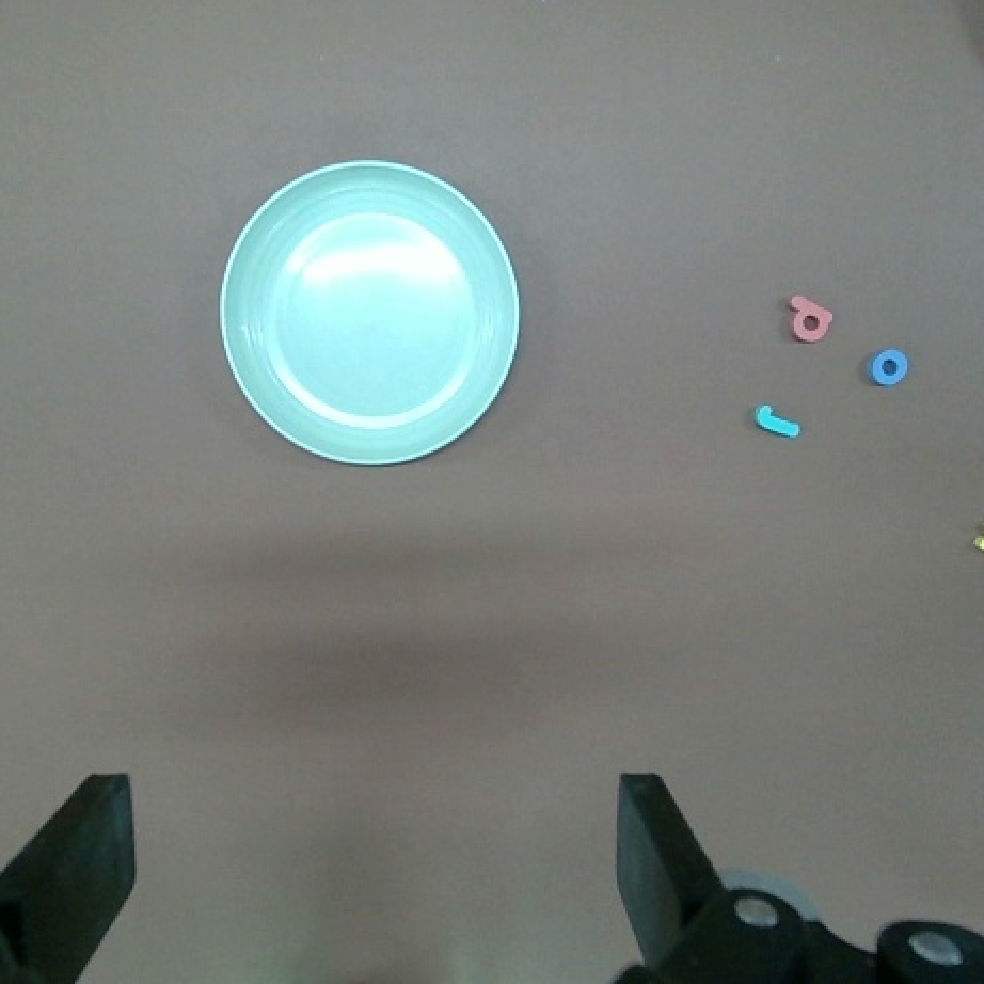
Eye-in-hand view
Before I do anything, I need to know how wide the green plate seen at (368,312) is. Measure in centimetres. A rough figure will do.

19 centimetres

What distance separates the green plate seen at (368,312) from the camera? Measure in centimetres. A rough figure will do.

56 centimetres

